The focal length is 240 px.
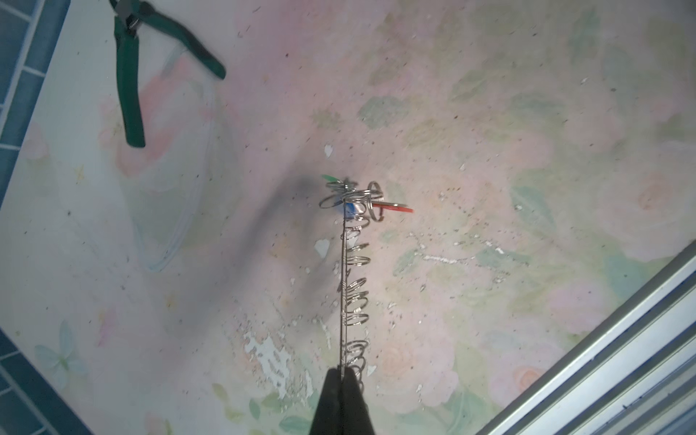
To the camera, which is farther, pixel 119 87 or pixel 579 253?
pixel 119 87

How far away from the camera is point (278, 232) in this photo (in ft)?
0.953

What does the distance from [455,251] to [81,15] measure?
54.1 centimetres

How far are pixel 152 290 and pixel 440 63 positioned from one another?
0.437 metres

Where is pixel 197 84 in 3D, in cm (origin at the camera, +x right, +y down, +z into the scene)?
(-17.0, -17.3, 29.4)

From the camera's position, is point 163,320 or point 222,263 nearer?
point 222,263

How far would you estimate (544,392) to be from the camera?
244 millimetres

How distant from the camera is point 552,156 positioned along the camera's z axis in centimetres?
22.2

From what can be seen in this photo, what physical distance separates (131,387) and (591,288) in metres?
0.594

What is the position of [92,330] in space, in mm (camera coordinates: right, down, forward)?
(-382, 132, 378)

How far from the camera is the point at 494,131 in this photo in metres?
0.230

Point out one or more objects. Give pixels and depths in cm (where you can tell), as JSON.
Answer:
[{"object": "keys", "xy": [351, 208]}, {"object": "red-tagged key", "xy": [400, 208], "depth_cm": 25.5}, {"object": "keyring", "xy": [355, 295]}, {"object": "green-tagged key", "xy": [330, 178], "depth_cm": 26.9}]

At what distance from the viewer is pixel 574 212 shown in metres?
0.222

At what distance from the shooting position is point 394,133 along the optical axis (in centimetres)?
25.0

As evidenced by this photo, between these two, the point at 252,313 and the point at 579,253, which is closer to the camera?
the point at 579,253

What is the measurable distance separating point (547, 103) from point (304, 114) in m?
0.232

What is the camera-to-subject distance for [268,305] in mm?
303

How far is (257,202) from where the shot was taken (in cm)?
29.3
